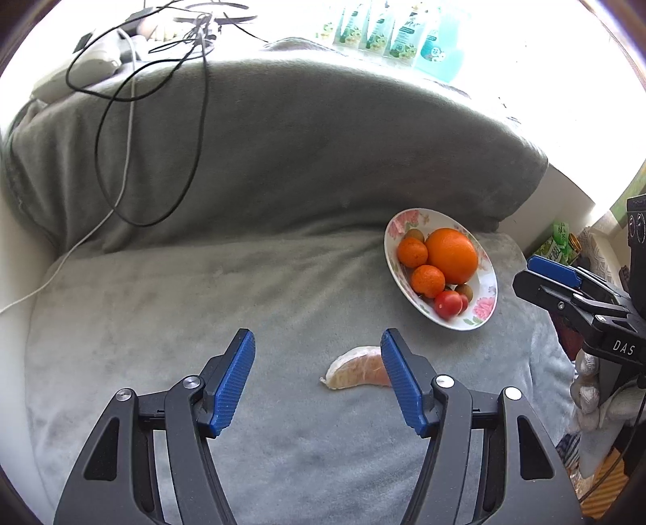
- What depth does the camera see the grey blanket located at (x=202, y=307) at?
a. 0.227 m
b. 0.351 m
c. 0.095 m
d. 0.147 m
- a
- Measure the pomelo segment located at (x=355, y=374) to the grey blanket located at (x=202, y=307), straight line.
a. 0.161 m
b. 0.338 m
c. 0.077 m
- a
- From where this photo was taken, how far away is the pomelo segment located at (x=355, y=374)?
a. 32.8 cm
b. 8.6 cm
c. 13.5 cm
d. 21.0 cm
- d
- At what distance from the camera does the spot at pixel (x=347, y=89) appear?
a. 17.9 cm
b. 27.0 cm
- a
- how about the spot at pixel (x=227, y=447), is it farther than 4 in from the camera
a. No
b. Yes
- b
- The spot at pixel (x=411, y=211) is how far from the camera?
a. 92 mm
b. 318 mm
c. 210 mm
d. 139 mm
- b
